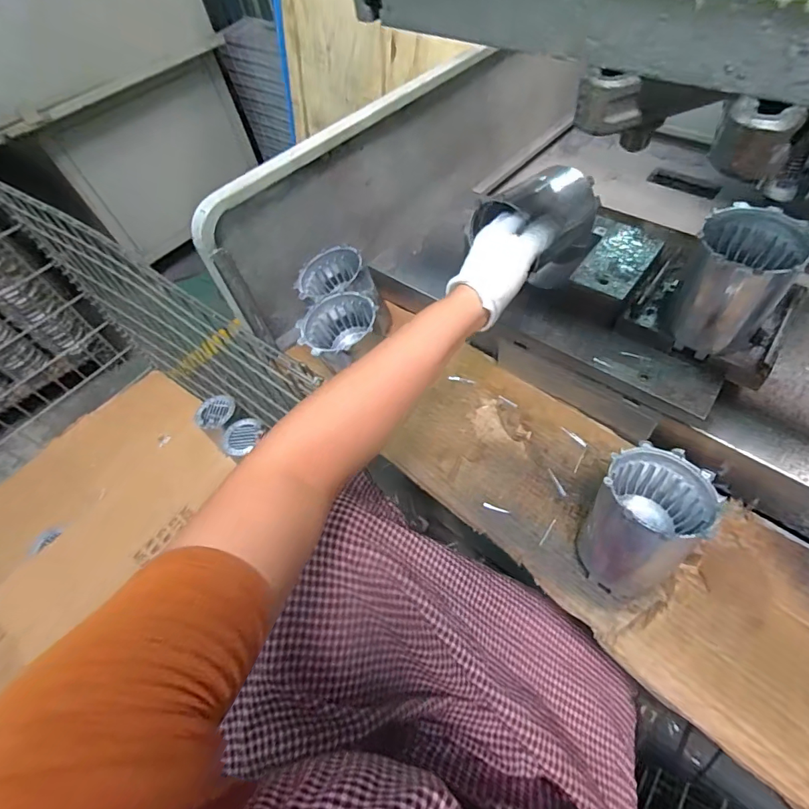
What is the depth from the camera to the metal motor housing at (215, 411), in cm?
99.5
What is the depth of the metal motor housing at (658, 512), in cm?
43.5
